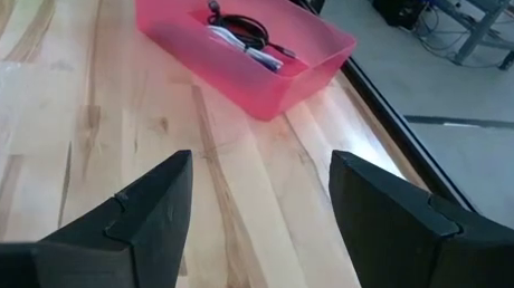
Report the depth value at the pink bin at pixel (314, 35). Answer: About 510 mm from the camera.
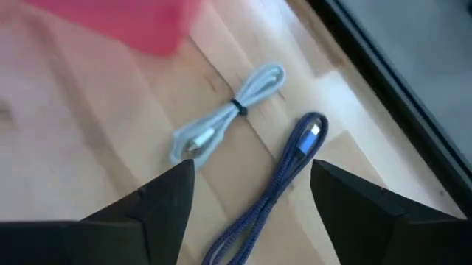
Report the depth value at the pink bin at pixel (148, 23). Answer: About 205 mm from the camera.
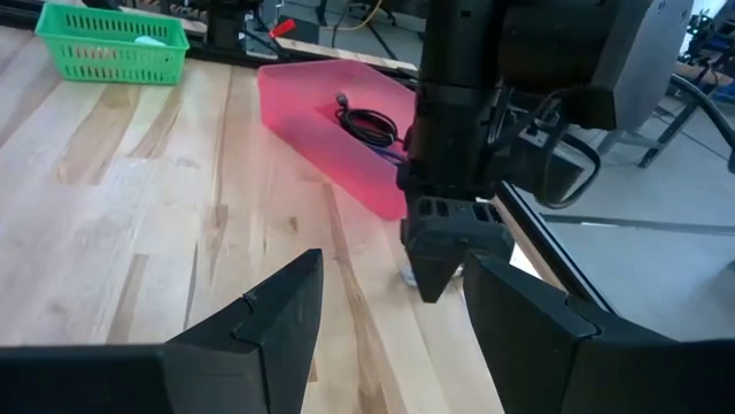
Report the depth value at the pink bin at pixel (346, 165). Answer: About 403 mm from the camera.
